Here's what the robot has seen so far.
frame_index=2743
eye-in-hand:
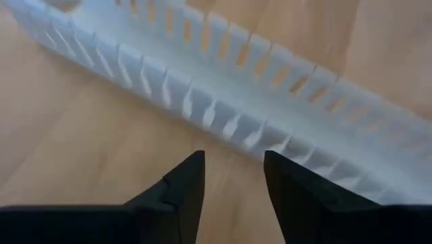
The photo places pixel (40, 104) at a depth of 13.6 cm.
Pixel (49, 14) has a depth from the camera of 11.7 cm.
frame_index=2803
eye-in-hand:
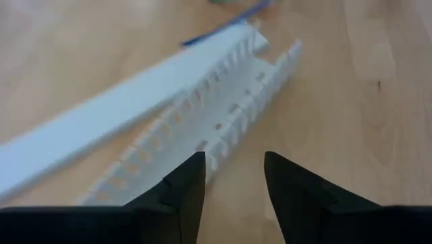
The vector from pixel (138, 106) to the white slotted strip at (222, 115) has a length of 9.0 cm.
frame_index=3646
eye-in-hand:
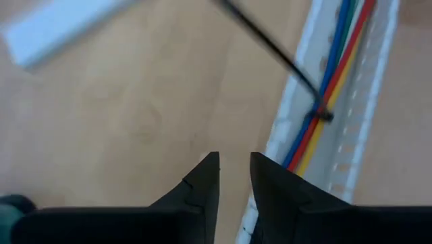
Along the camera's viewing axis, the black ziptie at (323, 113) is 16.9 cm out.
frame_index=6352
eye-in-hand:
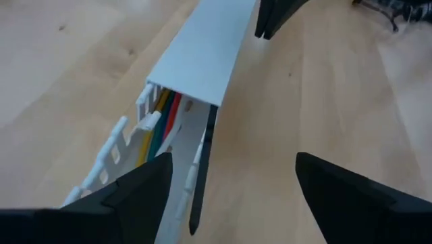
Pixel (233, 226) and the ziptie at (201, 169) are 5.7 cm apart.
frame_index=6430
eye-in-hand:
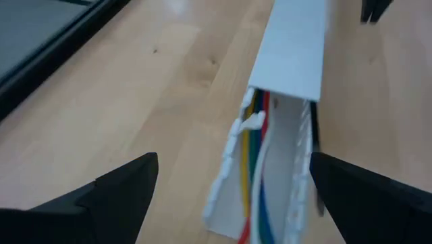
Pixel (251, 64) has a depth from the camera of 23.6 cm.
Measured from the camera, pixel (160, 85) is 22.0 cm away.
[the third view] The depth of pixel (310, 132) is 16.7 cm.
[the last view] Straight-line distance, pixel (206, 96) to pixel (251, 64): 6.6 cm.
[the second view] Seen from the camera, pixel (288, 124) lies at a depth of 20.9 cm.
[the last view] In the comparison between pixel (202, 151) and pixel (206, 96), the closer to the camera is pixel (202, 151).
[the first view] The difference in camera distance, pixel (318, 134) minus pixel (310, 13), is -5.3 cm.
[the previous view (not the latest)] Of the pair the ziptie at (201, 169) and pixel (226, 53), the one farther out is pixel (226, 53).
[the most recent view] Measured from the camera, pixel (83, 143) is 18.3 cm away.
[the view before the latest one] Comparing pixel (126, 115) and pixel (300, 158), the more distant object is pixel (126, 115).
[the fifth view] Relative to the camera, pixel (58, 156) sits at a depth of 17.7 cm.
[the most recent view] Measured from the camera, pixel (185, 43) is 25.7 cm away.
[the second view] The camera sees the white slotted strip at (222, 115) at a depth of 21.7 cm.
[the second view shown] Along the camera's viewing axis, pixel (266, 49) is 25.8 cm out.
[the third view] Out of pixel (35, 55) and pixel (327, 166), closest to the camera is pixel (327, 166).
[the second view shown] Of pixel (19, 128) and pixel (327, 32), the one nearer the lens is pixel (19, 128).
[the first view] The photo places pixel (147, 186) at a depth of 12.5 cm.
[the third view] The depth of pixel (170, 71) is 19.7 cm.
